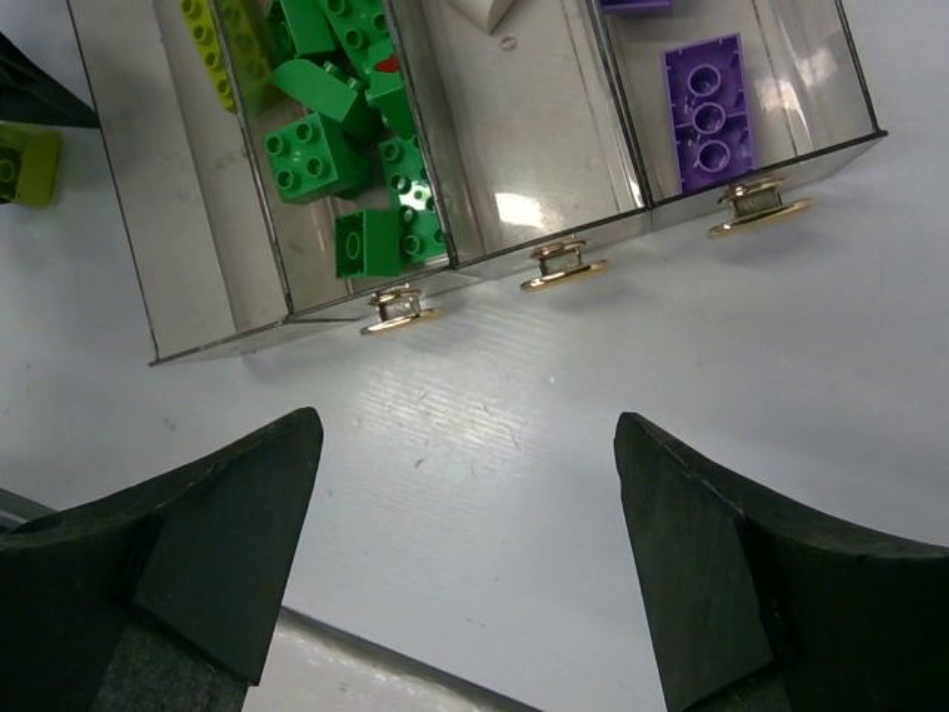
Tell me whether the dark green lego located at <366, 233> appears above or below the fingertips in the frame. above
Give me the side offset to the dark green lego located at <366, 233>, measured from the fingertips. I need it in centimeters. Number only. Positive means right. -5.2
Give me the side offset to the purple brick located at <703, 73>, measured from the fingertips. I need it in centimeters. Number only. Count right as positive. +9.7
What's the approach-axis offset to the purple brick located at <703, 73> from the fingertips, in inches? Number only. 6.7
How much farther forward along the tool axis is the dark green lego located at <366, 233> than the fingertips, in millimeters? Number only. 137
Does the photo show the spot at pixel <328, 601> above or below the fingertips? below
